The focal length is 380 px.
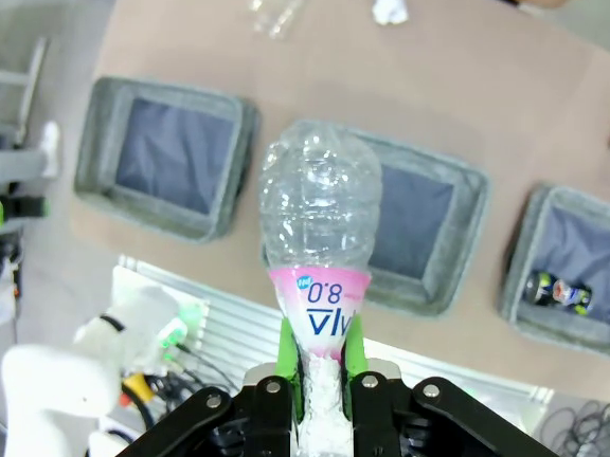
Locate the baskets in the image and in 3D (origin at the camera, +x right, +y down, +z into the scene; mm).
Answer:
(470,223), at (228, -8, 501)

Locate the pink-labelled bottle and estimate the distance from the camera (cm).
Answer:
(320,207), 12.8 cm

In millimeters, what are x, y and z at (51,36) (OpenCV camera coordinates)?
(-1395, -1072, 1625)

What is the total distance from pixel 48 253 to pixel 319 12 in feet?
6.459

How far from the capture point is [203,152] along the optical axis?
2.014ft

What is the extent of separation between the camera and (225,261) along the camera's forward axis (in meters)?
0.641

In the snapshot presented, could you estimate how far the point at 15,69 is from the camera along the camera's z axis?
5.576 feet

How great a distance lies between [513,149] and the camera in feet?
1.732

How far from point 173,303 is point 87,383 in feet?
1.107

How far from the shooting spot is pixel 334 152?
13.0 cm

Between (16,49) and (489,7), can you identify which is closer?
(489,7)

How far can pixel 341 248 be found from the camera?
0.127 meters

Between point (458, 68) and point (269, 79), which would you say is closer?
point (458, 68)

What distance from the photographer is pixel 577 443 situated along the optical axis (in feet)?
4.621

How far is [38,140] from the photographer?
5.662 feet

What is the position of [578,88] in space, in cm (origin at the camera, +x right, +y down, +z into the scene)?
(44.0, -23.2, 48.8)

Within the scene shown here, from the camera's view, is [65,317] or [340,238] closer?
[340,238]

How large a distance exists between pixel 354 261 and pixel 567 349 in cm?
64.8

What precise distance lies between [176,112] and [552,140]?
612 mm
